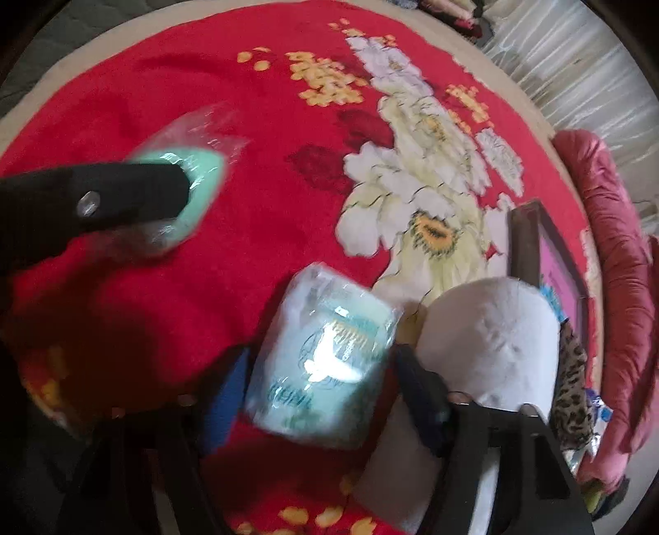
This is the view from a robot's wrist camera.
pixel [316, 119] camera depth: 0.157 m
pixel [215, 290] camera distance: 0.110 m
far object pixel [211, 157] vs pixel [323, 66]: pixel [323, 66]
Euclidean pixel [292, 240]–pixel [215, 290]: 0.046 m
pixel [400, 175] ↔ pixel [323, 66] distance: 0.145 m
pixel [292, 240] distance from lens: 0.128 m
